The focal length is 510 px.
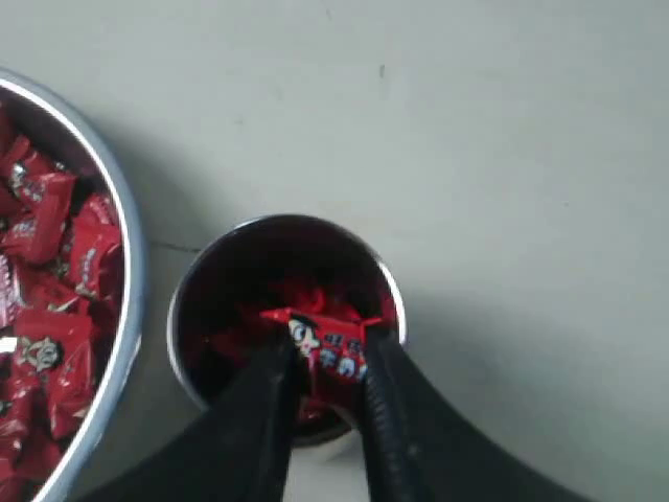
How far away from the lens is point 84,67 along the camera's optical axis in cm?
27.5

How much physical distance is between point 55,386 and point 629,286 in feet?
0.797

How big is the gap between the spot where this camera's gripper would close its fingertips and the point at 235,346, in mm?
46

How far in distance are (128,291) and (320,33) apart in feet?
0.600

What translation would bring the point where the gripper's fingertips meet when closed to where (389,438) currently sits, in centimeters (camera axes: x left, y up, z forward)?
(-1.0, -0.5, -2.9)

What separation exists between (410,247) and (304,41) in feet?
0.442

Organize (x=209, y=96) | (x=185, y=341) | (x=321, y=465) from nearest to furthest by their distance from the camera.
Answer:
(x=185, y=341), (x=321, y=465), (x=209, y=96)

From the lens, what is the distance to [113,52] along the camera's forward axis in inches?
11.02

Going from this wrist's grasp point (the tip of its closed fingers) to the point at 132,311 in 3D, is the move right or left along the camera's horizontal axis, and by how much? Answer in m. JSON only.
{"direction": "left", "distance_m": 0.071}

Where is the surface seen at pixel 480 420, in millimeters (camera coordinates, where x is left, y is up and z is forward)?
(-60, -78, 212)

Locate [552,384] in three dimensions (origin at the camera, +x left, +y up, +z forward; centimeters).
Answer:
(-9.2, -6.6, 21.9)

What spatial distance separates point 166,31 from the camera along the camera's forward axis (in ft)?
0.945

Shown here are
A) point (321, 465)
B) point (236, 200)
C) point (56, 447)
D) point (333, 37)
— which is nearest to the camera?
point (56, 447)

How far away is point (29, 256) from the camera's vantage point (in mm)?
203

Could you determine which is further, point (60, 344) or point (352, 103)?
point (352, 103)

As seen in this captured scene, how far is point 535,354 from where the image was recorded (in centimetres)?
22.4

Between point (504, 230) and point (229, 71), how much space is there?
16.5 centimetres

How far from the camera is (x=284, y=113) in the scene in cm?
27.0

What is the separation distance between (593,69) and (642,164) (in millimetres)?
63

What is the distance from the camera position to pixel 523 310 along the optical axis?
0.232 meters

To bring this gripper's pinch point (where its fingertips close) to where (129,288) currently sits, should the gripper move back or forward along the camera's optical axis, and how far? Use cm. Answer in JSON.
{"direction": "forward", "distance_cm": 6.7}

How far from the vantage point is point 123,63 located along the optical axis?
0.278m

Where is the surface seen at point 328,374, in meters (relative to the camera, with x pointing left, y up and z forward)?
(0.001, -0.027, 0.095)

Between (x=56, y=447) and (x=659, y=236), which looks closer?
(x=56, y=447)

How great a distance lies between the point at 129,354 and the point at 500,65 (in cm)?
23.9

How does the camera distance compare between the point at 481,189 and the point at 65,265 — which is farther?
the point at 481,189

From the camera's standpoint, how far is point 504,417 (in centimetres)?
21.3
